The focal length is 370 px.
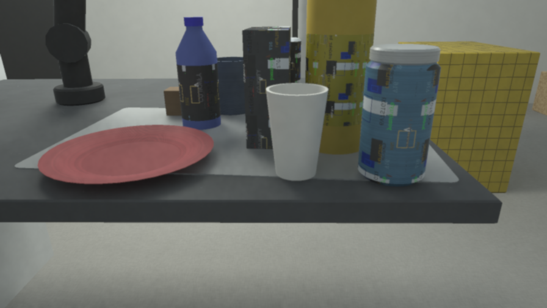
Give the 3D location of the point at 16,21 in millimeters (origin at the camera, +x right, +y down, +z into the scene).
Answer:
(-1087, -558, 1559)

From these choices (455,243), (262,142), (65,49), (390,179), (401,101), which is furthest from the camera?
(455,243)

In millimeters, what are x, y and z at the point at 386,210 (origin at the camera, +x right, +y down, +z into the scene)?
(119, 59, 387)

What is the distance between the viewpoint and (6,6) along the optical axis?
1538 millimetres

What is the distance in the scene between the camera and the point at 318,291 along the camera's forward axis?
1156 mm

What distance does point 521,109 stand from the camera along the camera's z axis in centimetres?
161.2

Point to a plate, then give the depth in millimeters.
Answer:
[126,154], 499 millimeters

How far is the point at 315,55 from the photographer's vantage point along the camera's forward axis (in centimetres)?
47.0

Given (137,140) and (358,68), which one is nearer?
(358,68)

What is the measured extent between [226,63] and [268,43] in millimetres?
206

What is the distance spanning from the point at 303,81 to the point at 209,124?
0.480m

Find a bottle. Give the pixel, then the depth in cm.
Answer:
[198,77], 58.1 cm

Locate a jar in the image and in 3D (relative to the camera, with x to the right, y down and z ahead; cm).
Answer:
(398, 112), at (12.7, -4.2, 37.5)

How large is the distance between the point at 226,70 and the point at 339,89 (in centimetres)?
26.8

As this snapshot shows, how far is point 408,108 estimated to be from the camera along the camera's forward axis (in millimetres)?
372

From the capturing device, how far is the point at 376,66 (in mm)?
378

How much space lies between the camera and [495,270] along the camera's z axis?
124.3cm

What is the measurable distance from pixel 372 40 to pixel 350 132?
4.73 inches

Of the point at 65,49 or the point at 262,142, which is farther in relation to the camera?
the point at 65,49

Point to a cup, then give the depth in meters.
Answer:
(296, 128), 0.396 meters

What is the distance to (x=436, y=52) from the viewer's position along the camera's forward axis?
1.191 feet
